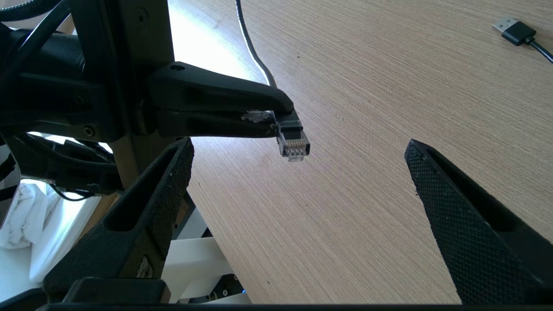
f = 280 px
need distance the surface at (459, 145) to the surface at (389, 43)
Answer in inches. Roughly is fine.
Approximately 5 in
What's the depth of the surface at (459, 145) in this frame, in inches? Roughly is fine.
Approximately 10 in
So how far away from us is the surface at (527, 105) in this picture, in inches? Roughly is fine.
Approximately 9 in
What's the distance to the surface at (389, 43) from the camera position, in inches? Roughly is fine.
Approximately 12 in
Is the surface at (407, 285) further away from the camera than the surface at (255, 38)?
No
